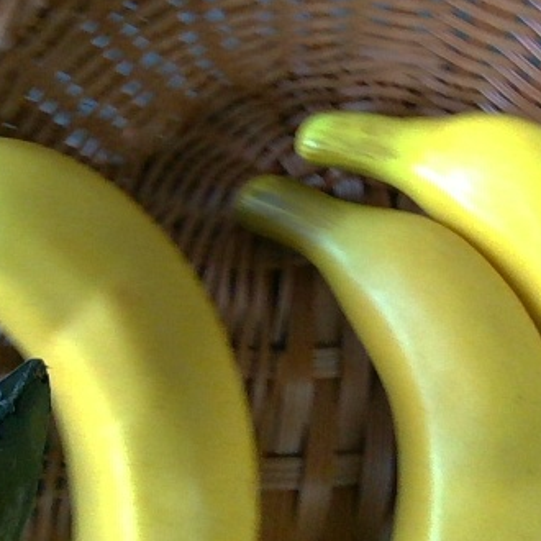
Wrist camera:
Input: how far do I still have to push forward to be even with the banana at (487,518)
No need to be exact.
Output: 1 cm
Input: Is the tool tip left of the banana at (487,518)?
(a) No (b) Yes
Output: (b)
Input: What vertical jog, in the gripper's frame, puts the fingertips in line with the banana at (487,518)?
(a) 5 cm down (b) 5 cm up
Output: (a)
